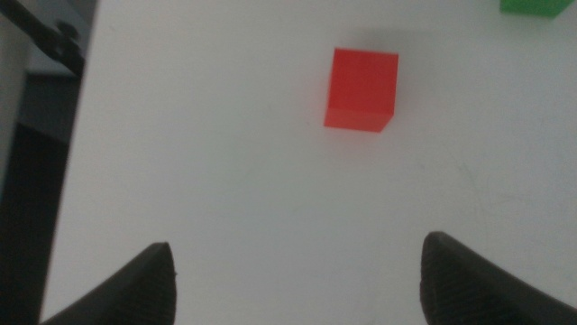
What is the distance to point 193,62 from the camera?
372 mm

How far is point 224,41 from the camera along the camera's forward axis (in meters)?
0.376

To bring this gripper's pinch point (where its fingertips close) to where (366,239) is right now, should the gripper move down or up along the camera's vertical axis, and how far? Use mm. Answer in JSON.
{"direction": "down", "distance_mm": 32}

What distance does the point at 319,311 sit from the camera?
0.326 m

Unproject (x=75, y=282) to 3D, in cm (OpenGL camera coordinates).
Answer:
(-17.4, -9.8, -33.6)

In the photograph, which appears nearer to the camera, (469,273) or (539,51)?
(469,273)

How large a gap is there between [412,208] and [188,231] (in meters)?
0.187

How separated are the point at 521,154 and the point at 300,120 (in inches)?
7.44

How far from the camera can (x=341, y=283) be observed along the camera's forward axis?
33.0cm

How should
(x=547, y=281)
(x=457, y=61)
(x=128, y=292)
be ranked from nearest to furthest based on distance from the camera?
1. (x=128, y=292)
2. (x=547, y=281)
3. (x=457, y=61)

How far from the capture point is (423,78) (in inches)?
14.34

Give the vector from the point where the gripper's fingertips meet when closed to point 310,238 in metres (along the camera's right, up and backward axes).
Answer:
(0.014, -0.032, -0.217)

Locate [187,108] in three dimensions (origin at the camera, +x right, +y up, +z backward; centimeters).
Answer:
(-8.9, 4.8, -36.2)

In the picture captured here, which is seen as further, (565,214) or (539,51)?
(539,51)

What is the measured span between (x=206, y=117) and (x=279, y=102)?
0.067 meters

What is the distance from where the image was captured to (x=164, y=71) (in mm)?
371

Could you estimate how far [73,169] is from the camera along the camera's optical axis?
1.160ft

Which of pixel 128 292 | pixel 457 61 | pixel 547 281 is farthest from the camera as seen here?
pixel 457 61

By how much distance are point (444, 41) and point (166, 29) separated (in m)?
0.255

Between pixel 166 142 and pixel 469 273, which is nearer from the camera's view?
pixel 469 273

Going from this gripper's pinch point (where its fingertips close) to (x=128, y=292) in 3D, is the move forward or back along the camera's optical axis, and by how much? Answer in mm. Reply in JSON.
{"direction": "back", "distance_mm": 31}

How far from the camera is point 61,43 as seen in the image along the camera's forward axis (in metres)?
0.441

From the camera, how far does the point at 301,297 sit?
12.92 inches

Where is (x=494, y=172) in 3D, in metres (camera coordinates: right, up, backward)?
(0.173, -0.008, -0.345)

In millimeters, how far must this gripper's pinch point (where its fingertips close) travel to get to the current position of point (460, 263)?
44

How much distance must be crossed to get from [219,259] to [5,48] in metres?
0.307

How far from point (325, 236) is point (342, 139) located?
85mm
